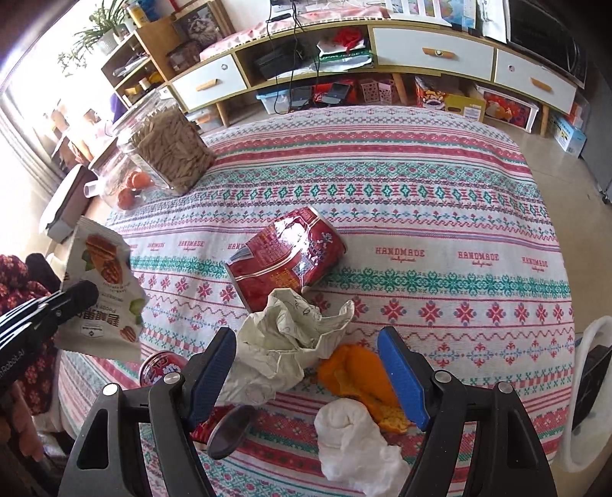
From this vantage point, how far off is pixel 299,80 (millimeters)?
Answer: 741mm from the camera.
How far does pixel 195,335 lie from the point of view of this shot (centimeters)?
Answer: It's 19.1cm away.
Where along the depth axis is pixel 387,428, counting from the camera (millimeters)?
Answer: 118mm, roughly.
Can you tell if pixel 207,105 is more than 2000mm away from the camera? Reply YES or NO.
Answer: NO
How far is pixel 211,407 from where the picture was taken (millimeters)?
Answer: 74mm from the camera.
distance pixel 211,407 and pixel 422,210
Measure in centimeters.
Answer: 20.8cm
